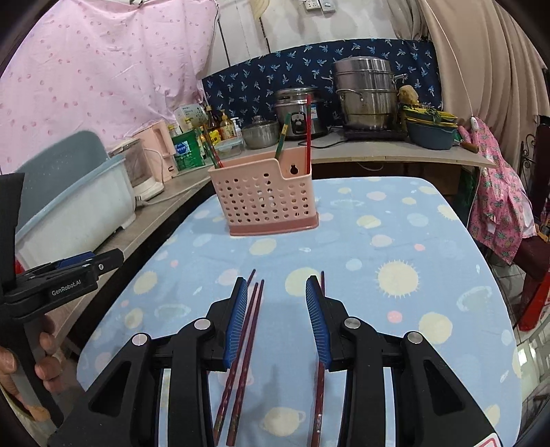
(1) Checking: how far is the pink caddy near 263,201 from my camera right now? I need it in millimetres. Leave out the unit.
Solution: 382
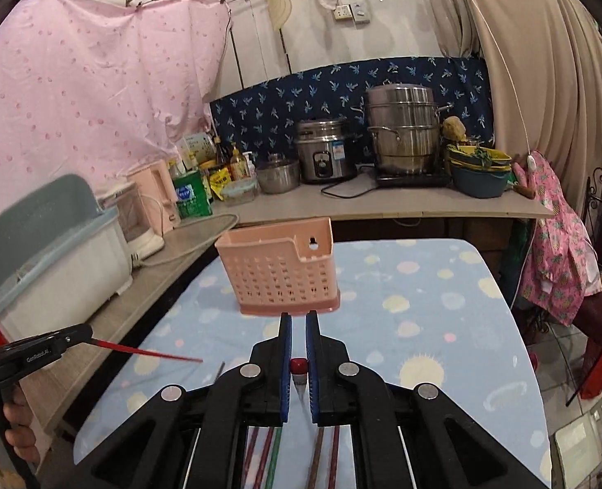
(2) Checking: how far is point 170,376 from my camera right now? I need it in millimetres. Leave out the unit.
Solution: 339
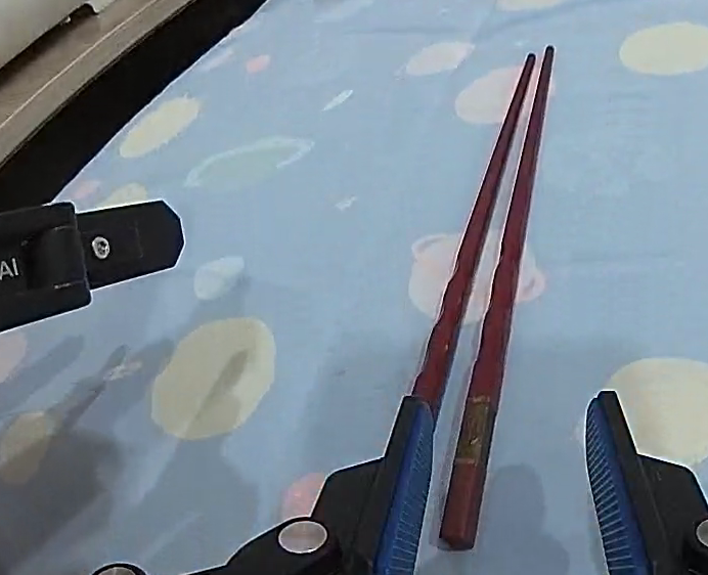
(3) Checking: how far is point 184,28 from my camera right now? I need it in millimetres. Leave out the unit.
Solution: 495
